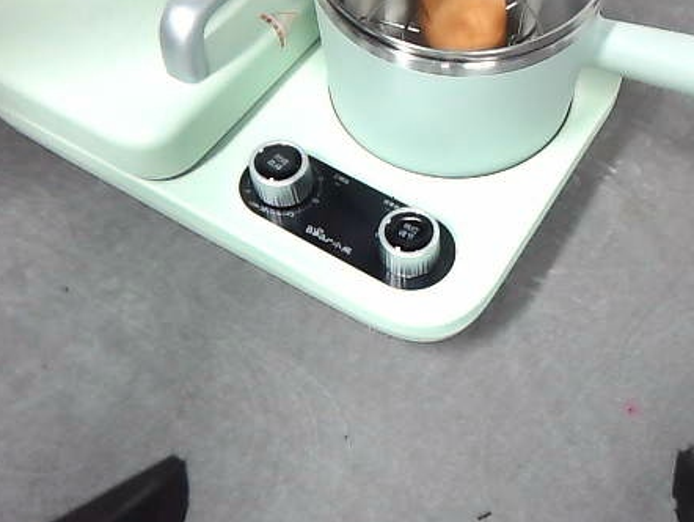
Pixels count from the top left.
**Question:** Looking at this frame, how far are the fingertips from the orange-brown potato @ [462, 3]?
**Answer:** Approx. 31.7 cm

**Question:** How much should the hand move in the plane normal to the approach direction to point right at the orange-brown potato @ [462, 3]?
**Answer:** Right 1.7 cm / up 8.6 cm

